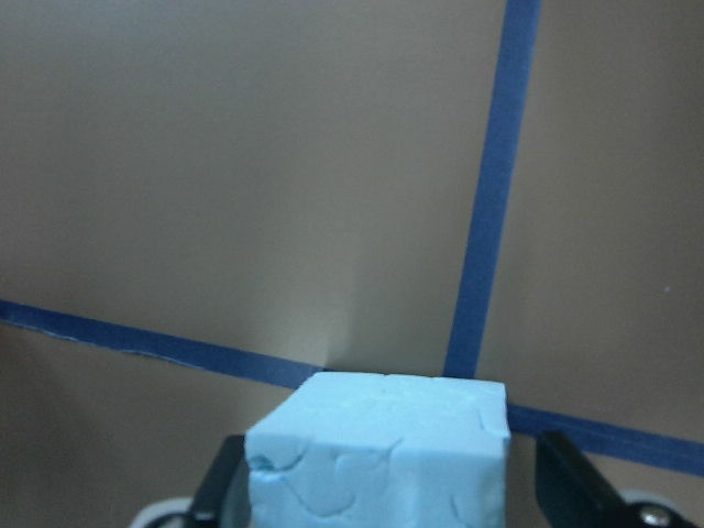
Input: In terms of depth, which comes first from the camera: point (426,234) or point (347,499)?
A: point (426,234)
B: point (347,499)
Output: B
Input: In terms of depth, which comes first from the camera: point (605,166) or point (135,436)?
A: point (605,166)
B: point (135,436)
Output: A
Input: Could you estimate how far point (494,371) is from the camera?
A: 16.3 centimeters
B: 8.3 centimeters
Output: A
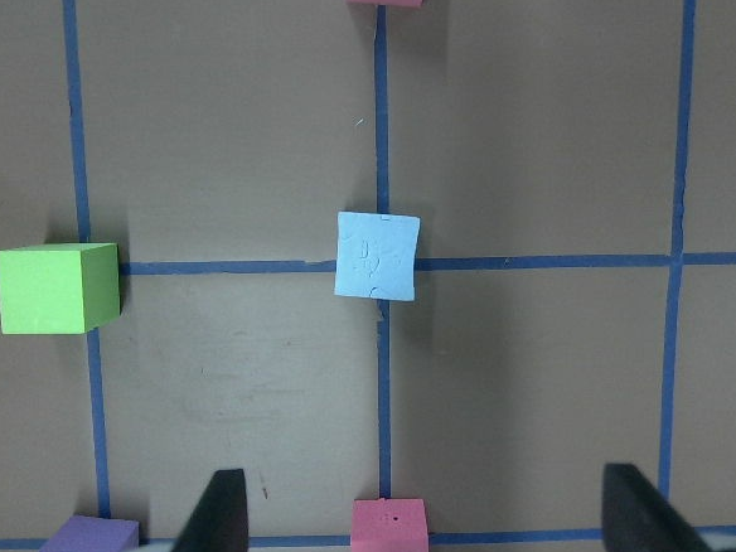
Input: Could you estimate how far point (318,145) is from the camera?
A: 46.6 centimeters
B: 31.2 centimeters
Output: A
